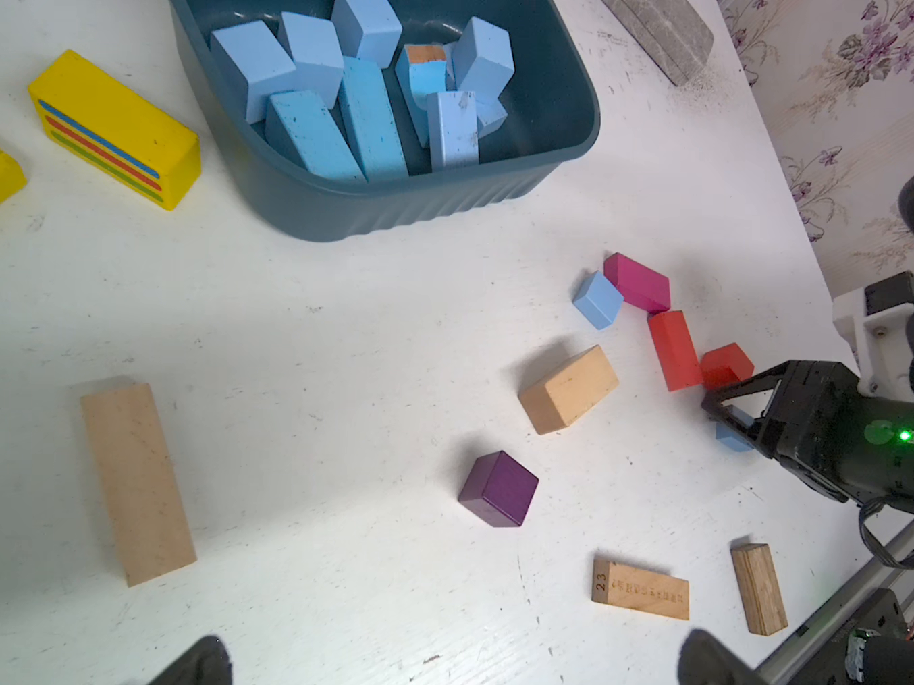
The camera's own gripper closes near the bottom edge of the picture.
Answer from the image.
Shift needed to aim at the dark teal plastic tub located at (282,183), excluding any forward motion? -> left by 0.076 m / up by 0.077 m
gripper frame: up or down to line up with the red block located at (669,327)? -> down
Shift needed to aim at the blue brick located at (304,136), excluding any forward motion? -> left by 0.079 m / up by 0.095 m
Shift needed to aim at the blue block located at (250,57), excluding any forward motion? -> left by 0.106 m / up by 0.129 m
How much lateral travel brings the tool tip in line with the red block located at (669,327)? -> right by 0.174 m
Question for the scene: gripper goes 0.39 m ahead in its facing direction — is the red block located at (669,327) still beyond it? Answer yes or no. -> no
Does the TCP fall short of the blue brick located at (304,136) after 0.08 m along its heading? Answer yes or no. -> yes
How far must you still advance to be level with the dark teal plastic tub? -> 0.155 m
